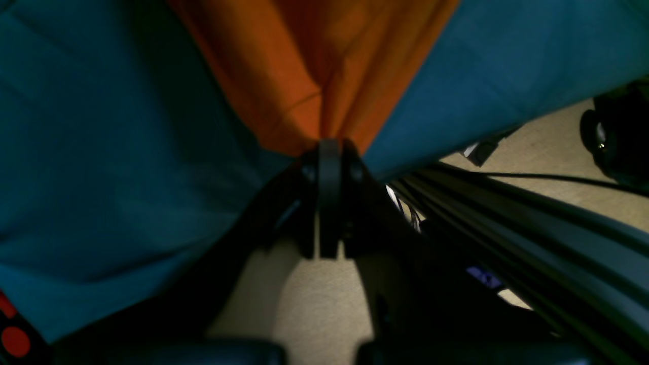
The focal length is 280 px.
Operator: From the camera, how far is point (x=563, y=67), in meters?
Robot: about 0.158m
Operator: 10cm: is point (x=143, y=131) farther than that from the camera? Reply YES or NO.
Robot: YES
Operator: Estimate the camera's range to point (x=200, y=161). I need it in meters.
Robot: about 0.163m
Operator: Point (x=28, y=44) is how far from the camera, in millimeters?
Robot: about 145mm
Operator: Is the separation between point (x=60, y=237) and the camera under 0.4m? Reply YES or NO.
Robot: YES
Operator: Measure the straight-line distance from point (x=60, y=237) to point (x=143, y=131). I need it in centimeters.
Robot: about 9.1cm
